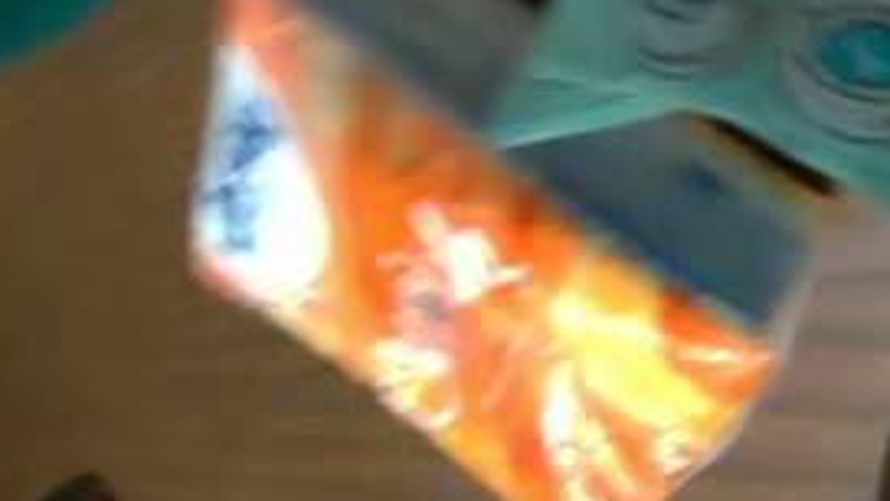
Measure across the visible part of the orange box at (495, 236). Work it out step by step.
Physical size ≈ 7.4 cm
Endpoints: (216, 37), (748, 417)
Apparent size = √((748 − 216)² + (417 − 37)²) = 654 px
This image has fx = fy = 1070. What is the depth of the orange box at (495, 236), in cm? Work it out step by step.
Distance = focal length × physical size ÷ apparent size = 1070 × 7.4 ÷ 654 = 12.1 cm
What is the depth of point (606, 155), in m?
0.113
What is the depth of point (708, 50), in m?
0.080
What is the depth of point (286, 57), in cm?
12.1
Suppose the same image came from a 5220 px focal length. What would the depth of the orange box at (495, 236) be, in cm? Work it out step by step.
Distance = focal length × physical size ÷ apparent size = 5220 × 7.4 ÷ 654 = 59.1 cm
